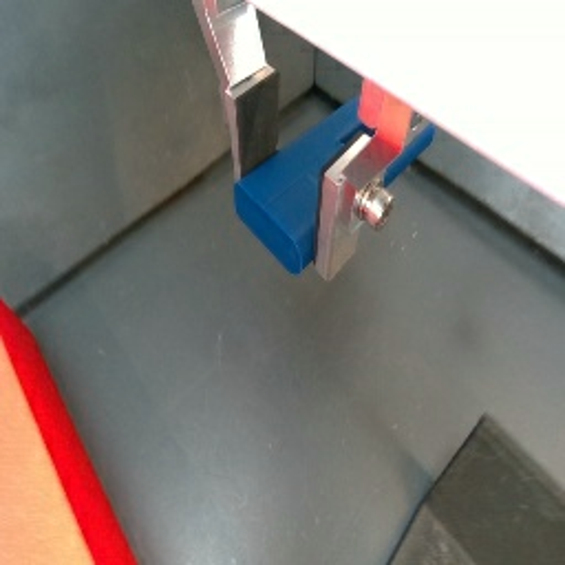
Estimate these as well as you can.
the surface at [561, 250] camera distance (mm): 208
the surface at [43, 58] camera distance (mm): 199
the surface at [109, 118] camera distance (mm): 218
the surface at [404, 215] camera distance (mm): 240
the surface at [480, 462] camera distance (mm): 140
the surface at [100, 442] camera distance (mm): 173
